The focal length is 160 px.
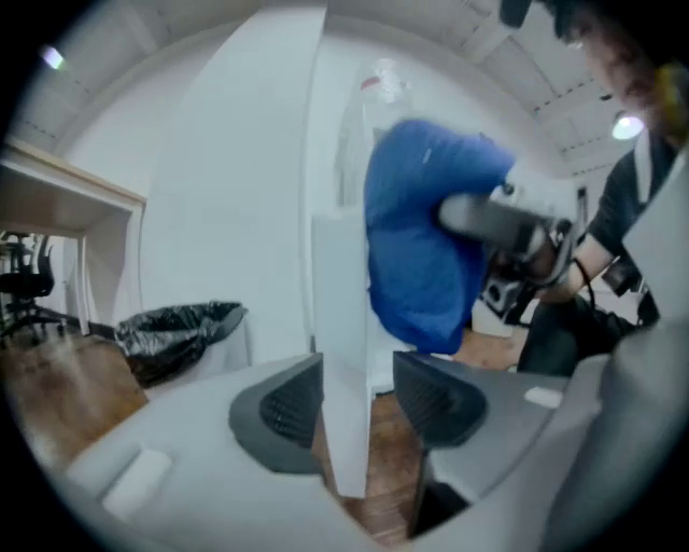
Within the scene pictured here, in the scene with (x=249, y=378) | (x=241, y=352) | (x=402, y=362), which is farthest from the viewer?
(x=241, y=352)

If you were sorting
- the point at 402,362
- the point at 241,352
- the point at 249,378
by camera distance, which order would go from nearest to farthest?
1. the point at 249,378
2. the point at 402,362
3. the point at 241,352

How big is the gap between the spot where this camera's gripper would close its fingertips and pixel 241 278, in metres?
0.368

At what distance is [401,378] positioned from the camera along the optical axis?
3.25 inches

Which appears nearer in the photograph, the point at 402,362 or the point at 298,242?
the point at 402,362

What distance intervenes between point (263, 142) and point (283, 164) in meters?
0.104

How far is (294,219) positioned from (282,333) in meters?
0.289

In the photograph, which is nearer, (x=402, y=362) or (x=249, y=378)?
(x=249, y=378)

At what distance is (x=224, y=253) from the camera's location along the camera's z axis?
1.129 feet

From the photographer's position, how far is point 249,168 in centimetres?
35.0

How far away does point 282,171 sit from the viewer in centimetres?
37.0

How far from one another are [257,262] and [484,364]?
0.807m

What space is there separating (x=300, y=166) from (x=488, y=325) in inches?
39.39

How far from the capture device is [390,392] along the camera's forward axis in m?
0.393

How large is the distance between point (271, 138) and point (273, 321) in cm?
50.8

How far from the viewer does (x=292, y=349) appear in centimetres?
38.3

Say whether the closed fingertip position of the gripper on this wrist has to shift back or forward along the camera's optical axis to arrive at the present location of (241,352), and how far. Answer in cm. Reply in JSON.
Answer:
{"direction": "forward", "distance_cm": 18.0}

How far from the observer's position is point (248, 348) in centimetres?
35.6

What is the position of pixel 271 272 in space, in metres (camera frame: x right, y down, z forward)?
(-0.188, -0.006, 0.373)

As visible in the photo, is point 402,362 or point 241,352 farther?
point 241,352

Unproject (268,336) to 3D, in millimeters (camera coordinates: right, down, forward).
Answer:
(-203, 157, 370)

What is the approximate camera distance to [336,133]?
24.59 inches

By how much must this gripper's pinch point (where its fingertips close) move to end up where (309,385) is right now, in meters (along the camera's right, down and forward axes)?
(-0.028, 0.003, -0.038)

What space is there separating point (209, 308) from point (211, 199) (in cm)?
28.3

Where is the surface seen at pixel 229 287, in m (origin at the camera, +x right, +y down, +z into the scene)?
(-0.294, 0.031, 0.348)

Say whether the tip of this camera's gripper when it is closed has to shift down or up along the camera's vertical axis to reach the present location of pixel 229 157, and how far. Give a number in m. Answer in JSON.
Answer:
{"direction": "up", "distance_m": 0.380}

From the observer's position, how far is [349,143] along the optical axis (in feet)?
1.686
